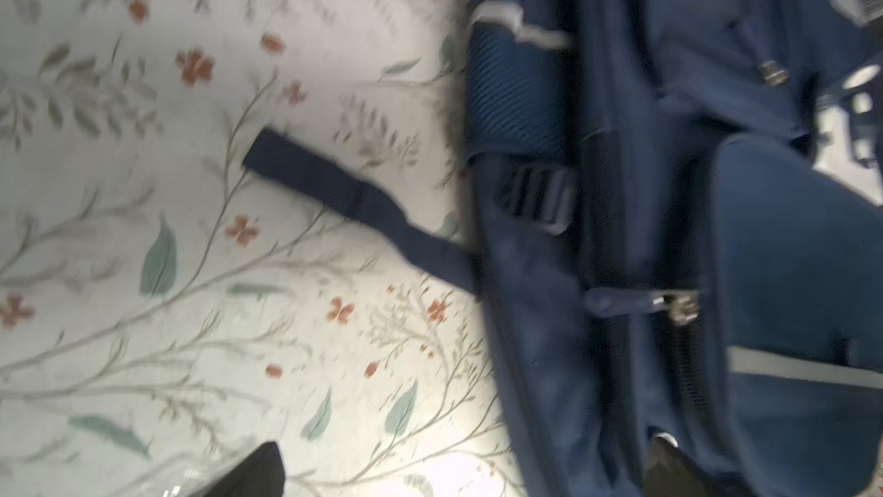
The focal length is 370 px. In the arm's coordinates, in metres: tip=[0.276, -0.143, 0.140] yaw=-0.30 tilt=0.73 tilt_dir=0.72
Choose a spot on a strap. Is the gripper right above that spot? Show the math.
Strap: at (279, 160)
Where the gripper would land: (363, 377)
Offset right in the image ≈ -0.048 m
Offset up in the image ≈ 0.109 m
Image right, in the arm's axes = (cos(yaw), sin(yaw)) = (cos(-0.30), sin(-0.30)) = (0.955, -0.296)
Image up, in the arm's axes = (-sin(yaw), cos(yaw)) = (0.296, 0.955)
Move = offset right * image right + offset up * image up = -0.048 * (0.955, -0.296) + 0.109 * (0.296, 0.955) = (-0.014, 0.118) m
Target = tip + move = (0.276, -0.143) + (-0.014, 0.118) = (0.262, -0.025) m
Distance to move = sqrt((-0.014)^2 + 0.118^2) = 0.119 m
Lined up (within 0.02 m)? 0.119 >= 0.02, so no
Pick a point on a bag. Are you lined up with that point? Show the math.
Bag: at (687, 279)
Where the gripper would land: (363, 377)
Offset right in the image ≈ 0.109 m
Offset up in the image ≈ 0.047 m
Image right, in the arm's axes = (cos(yaw), sin(yaw)) = (cos(-0.30), sin(-0.30)) = (0.955, -0.296)
Image up, in the arm's axes = (-sin(yaw), cos(yaw)) = (0.296, 0.955)
Move = offset right * image right + offset up * image up = 0.109 * (0.955, -0.296) + 0.047 * (0.296, 0.955) = (0.118, 0.013) m
Target = tip + move = (0.276, -0.143) + (0.118, 0.013) = (0.394, -0.130) m
Distance to move = sqrt(0.118^2 + 0.013^2) = 0.119 m
Lined up (within 0.02 m)? 0.119 >= 0.02, so no
